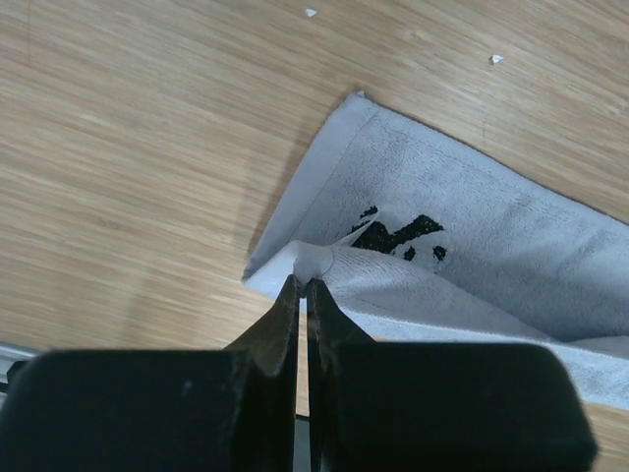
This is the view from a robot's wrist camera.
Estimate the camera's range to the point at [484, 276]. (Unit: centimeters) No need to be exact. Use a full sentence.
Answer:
Seen from the camera, the point at [484, 276] lies at a depth of 23 cm.
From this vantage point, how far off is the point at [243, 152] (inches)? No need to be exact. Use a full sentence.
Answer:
The camera is separated from the point at [243, 152] by 8 in.
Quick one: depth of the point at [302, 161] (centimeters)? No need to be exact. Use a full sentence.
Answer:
In this image, the depth of the point at [302, 161] is roughly 20 cm.
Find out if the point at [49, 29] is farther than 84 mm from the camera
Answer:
Yes.
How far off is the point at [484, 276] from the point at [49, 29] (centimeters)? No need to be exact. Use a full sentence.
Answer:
The distance from the point at [49, 29] to the point at [484, 276] is 26 cm.
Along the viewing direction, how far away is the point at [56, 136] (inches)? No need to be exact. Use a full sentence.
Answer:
The point at [56, 136] sits 8 in from the camera.
